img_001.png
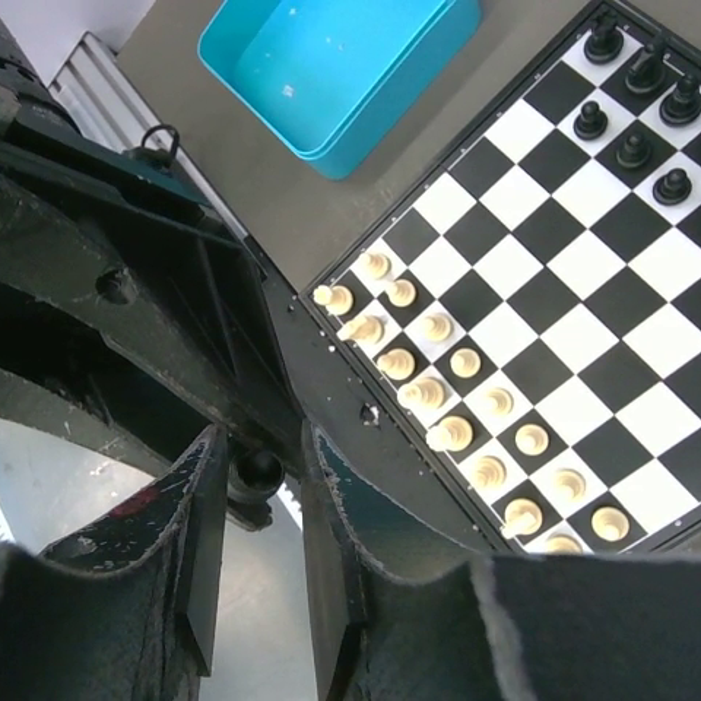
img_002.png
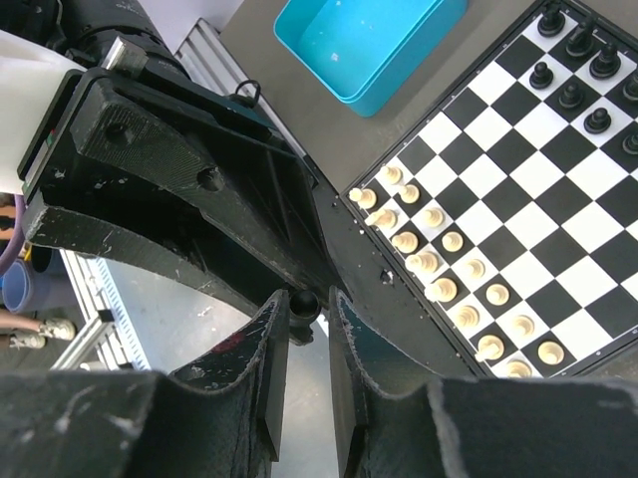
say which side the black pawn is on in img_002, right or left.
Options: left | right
right
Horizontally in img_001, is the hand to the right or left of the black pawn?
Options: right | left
left
